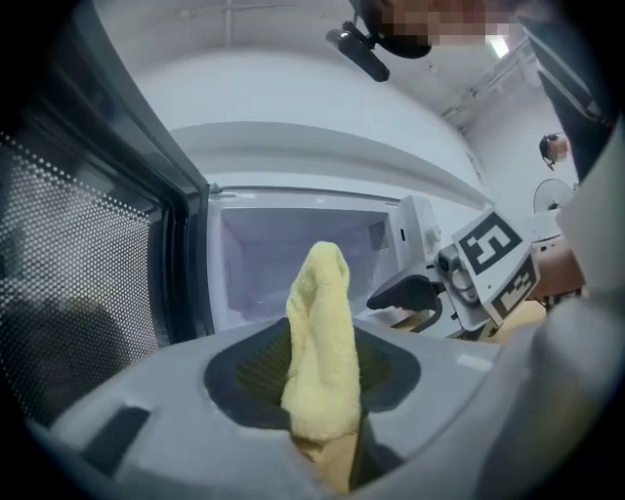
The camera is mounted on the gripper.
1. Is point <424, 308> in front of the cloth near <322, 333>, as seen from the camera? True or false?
False.
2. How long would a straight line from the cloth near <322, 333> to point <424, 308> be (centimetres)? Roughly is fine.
About 20 centimetres.
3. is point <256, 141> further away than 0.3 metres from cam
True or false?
True.
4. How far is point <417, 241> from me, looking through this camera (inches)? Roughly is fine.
About 10 inches.
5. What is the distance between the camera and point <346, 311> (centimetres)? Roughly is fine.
About 8 centimetres.
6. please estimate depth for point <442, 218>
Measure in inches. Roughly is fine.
About 39 inches.
